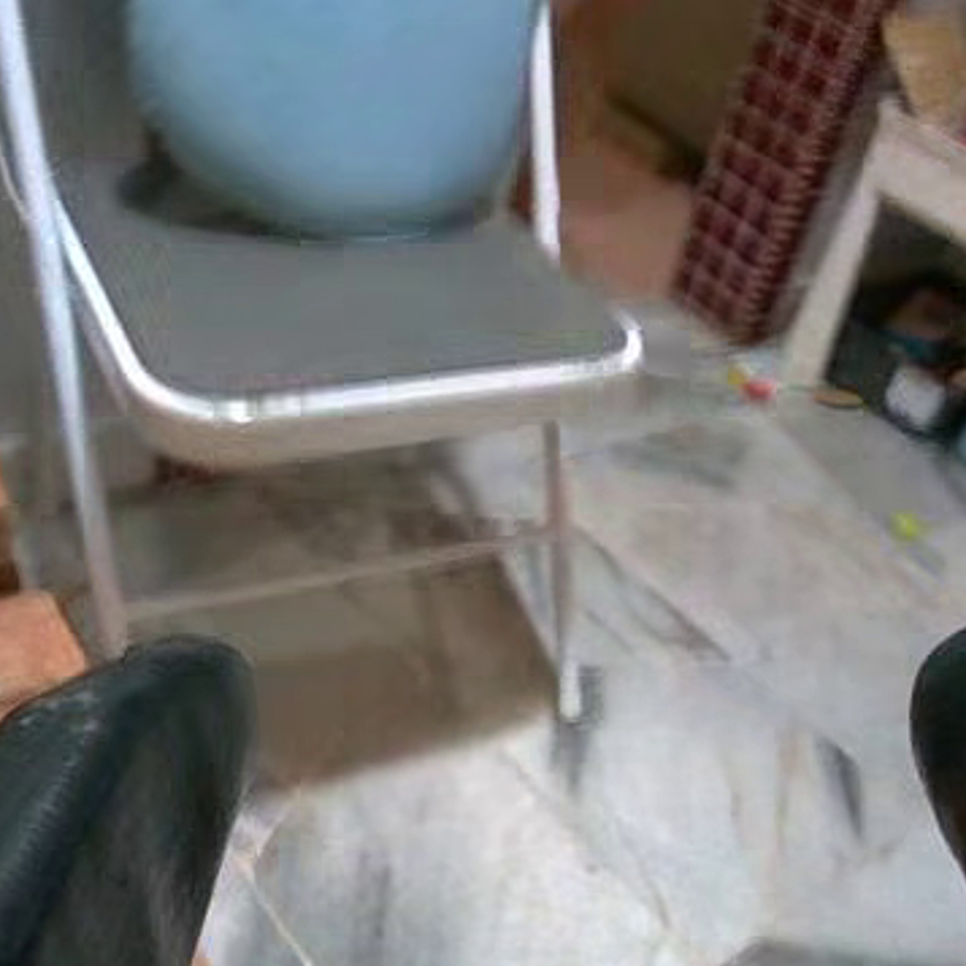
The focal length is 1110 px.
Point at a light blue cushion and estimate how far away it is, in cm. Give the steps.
Position in the image: (328, 106)
Endpoints: (142, 110), (523, 110)
Size in the image = 523 − 142 = 381 px
True size ≈ 29.8 cm
Depth = focal length × true size / size in the image = 1110 × 29.8 / 381 = 86.8 cm
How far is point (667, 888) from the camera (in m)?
0.977
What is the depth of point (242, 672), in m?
0.100
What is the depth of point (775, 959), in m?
0.953
